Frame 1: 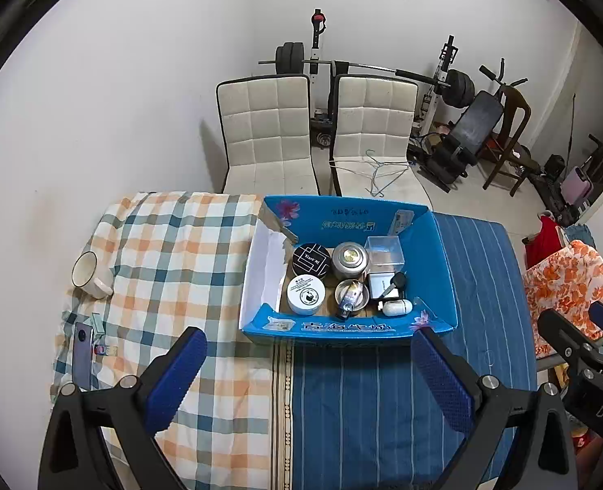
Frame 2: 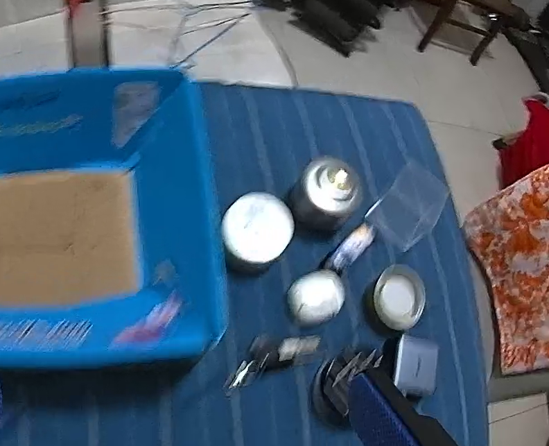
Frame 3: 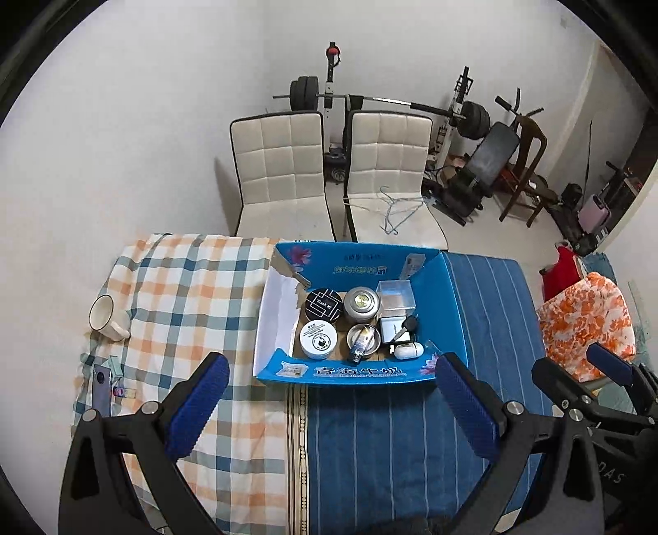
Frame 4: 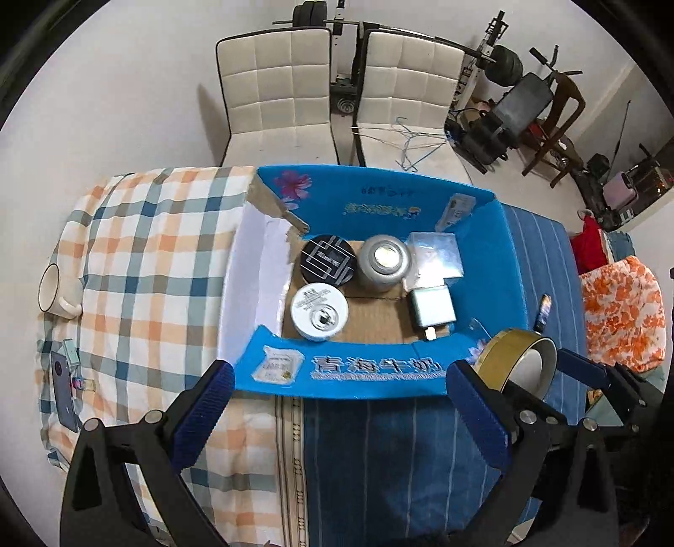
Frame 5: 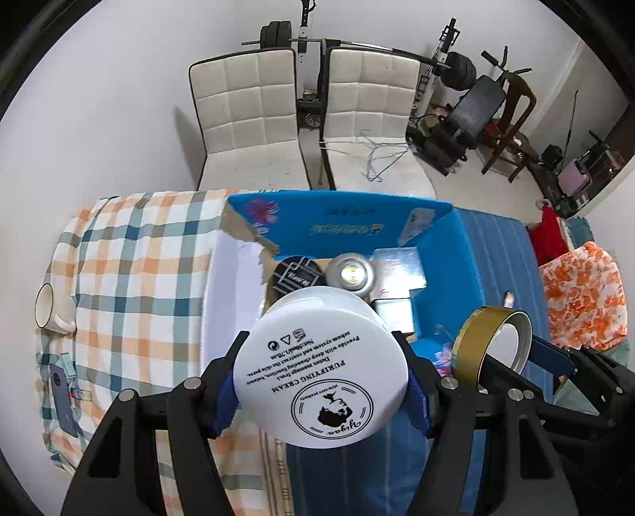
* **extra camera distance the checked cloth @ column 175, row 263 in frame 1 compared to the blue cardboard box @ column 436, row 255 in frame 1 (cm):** 10.7
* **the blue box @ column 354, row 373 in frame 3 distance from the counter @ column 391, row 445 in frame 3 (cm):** 16.9
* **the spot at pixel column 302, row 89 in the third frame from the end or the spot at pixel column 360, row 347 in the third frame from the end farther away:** spot at pixel column 302, row 89 in the third frame from the end
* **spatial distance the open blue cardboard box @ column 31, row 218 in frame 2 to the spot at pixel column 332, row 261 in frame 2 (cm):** 32.9
